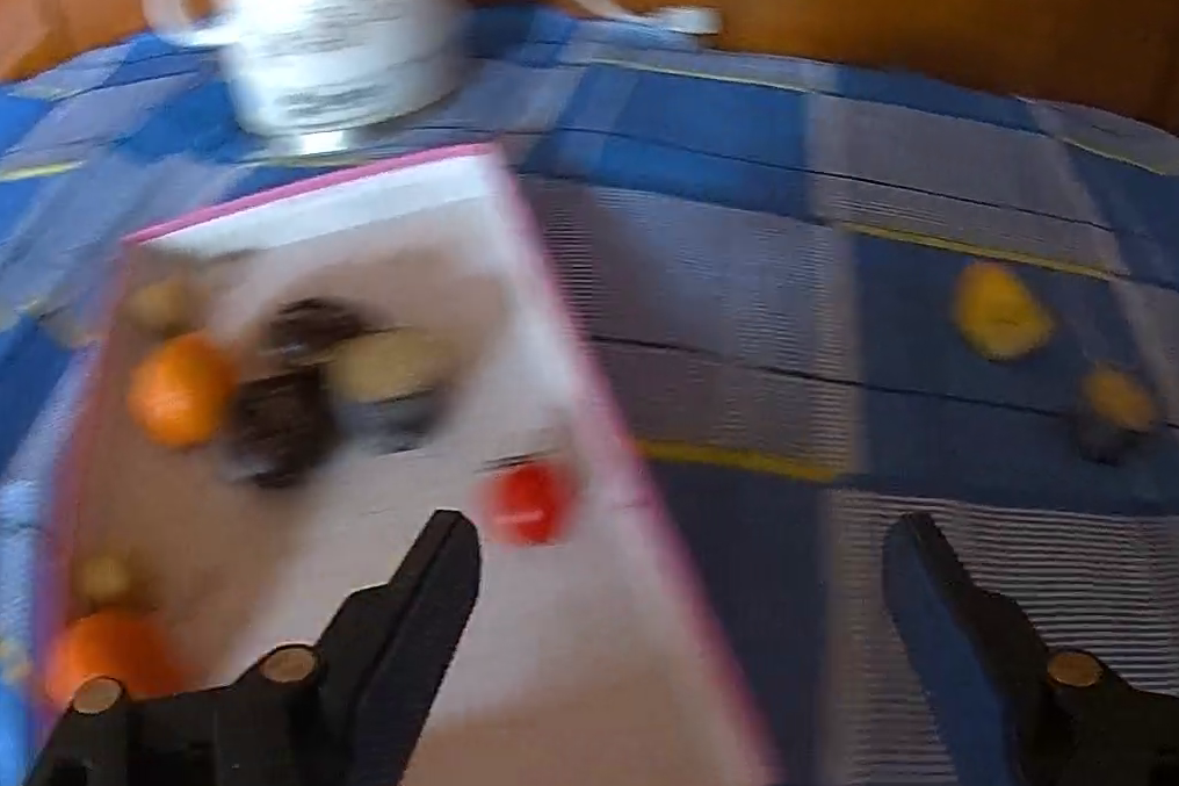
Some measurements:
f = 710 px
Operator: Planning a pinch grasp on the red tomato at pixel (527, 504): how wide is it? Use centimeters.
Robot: It measures about 2.6 centimeters.
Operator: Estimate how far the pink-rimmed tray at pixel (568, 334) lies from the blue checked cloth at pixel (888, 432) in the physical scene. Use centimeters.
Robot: Approximately 12.3 centimeters.
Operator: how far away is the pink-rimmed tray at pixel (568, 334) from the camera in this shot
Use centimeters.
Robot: Roughly 23.5 centimeters.
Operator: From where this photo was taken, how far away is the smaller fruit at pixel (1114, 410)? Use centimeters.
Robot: 24.2 centimeters.
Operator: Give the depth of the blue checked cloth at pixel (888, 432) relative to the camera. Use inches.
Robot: It's roughly 10.1 inches from the lens.
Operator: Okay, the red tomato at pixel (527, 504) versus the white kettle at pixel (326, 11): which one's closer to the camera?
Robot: Pretty sure it's the red tomato.
